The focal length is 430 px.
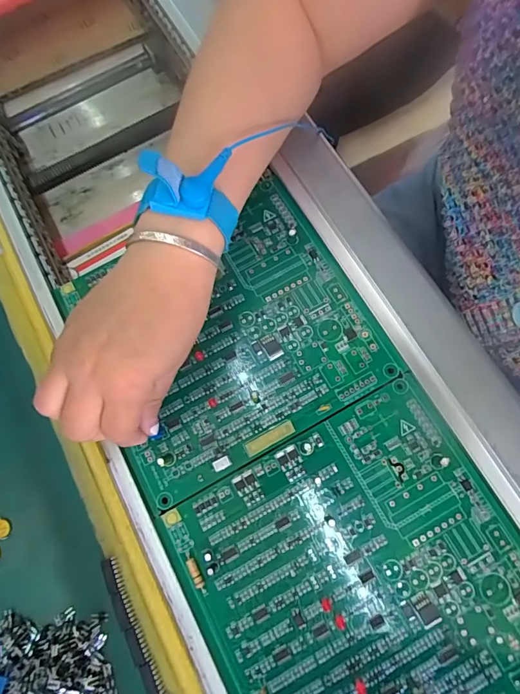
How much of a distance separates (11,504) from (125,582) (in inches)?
3.54

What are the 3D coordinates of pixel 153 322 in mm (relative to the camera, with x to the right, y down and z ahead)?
(-56, -13, 225)

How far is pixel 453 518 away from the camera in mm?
262

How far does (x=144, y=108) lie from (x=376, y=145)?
302 millimetres

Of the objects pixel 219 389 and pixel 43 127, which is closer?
pixel 219 389

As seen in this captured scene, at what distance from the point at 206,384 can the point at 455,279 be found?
0.210m

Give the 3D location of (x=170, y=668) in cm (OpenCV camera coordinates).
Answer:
(-4.9, 17.6, 23.7)

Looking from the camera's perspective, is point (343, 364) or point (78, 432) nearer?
point (78, 432)

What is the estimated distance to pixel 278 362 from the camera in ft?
0.969

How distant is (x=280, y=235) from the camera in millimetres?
322

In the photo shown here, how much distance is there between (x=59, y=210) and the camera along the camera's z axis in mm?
465

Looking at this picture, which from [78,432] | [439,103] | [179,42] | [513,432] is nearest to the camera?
[78,432]

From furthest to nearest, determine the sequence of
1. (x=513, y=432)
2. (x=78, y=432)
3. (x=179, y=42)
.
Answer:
(x=179, y=42)
(x=513, y=432)
(x=78, y=432)

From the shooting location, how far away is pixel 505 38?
0.218m

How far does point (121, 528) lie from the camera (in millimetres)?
261

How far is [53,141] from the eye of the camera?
1.607ft

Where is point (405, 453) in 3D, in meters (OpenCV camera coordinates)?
(0.092, 0.068, 0.274)

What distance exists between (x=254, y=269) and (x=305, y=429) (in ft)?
0.396

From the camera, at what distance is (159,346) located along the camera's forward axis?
0.745ft

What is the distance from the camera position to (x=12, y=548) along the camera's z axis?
0.263 metres

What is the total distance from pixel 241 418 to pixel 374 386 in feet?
0.298

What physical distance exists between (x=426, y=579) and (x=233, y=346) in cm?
18.5
